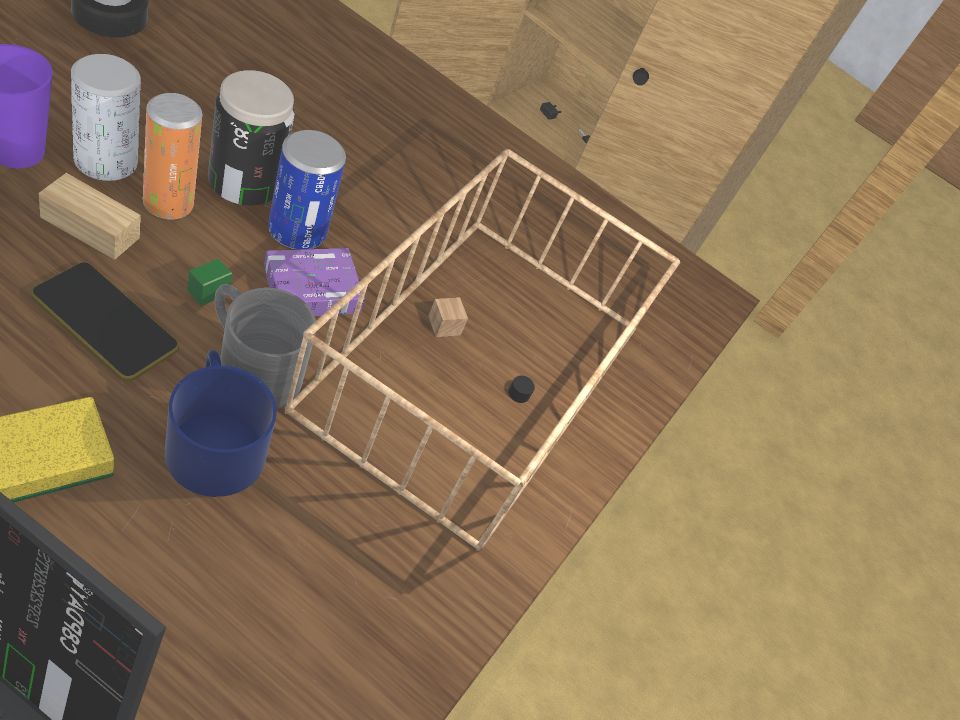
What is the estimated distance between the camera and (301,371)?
916 millimetres

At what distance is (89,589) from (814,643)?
1476 millimetres

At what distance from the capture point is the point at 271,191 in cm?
108.4

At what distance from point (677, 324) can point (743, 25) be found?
0.631m

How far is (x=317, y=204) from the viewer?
1.017 m

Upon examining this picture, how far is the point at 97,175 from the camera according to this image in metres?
1.037

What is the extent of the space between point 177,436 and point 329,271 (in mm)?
288

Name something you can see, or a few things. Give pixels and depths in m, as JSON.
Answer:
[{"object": "box", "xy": [314, 276], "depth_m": 1.020}]

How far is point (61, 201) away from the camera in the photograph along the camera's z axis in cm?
96.9

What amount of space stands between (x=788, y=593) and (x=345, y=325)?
1.148 metres

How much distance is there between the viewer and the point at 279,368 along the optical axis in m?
0.883

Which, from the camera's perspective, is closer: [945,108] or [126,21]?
[126,21]

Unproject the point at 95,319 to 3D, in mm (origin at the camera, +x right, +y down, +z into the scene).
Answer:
(-371, -39, 928)

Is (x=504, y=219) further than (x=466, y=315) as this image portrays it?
Yes

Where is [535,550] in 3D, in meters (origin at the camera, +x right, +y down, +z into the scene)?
(0.053, 0.183, 0.927)

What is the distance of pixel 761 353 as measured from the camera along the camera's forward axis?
2.171 meters

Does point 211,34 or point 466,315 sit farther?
point 211,34

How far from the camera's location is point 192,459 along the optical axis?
32.26 inches
